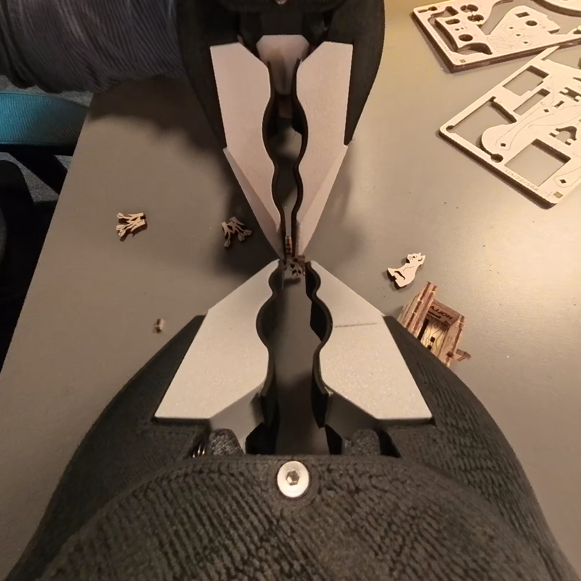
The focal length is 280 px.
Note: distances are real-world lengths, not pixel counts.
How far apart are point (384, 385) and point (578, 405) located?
132mm

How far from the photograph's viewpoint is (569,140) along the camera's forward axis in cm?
18.2

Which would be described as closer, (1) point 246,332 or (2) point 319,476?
(2) point 319,476

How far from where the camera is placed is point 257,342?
0.279ft

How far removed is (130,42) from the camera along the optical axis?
0.218 m

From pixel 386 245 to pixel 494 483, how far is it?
0.447 ft

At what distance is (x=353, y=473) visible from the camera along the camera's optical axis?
51 mm

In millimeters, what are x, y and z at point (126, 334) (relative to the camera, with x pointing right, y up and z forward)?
(-97, -26, 165)

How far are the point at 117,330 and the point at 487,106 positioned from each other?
0.988 ft

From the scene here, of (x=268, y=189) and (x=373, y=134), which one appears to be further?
(x=373, y=134)

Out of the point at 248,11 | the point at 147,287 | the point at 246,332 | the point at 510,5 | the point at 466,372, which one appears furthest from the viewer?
the point at 510,5

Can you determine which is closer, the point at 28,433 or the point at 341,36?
the point at 341,36

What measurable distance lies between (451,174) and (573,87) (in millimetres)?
123

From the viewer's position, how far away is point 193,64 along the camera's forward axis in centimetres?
12.4

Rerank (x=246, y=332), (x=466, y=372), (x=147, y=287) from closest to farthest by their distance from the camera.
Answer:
(x=246, y=332) → (x=466, y=372) → (x=147, y=287)

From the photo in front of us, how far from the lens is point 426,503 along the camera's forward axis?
0.047 metres

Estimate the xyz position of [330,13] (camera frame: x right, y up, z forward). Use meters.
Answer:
(0.018, 0.122, 0.120)

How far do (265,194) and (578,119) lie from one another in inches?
9.04

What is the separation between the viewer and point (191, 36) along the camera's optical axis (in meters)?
0.120

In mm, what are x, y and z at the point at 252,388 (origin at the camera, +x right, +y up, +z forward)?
(-10, -25, 71)

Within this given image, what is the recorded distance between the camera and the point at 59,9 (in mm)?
207

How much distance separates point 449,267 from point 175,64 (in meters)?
0.263

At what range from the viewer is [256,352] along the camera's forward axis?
82 mm
